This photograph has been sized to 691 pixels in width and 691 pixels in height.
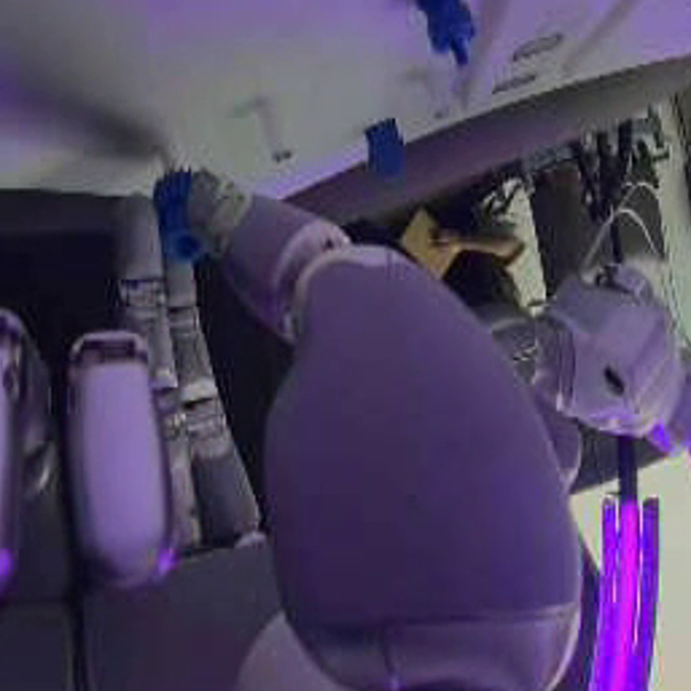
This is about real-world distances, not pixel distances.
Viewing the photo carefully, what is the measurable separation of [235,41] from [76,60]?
42 millimetres

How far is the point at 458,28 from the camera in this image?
3.60 inches

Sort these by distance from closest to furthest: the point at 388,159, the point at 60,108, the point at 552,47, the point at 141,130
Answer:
the point at 60,108 < the point at 141,130 < the point at 552,47 < the point at 388,159

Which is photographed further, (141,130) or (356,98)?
(356,98)

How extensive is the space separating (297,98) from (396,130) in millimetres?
81

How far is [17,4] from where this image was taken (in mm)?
35

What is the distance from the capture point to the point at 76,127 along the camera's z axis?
0.257 ft

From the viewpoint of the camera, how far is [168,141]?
115mm

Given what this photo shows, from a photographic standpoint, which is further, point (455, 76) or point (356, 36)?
point (455, 76)

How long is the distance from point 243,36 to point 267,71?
2.2 centimetres

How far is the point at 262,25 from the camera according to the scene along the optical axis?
0.080 metres

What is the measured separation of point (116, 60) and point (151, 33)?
0.036ft

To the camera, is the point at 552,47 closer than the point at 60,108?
No

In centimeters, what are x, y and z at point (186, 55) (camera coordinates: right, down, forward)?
(-3.9, -6.2, 7.7)

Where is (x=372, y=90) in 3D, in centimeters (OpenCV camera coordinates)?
(1.5, -8.9, 14.6)

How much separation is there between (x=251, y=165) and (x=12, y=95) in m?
0.129

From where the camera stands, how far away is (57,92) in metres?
0.062

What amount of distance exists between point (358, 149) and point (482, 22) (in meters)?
0.122

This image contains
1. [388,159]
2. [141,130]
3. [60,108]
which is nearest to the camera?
[60,108]

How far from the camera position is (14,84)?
50mm

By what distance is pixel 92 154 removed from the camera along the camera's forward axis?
0.315ft

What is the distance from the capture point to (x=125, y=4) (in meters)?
0.052

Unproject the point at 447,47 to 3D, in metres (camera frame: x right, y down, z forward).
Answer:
(0.034, -0.071, 0.095)
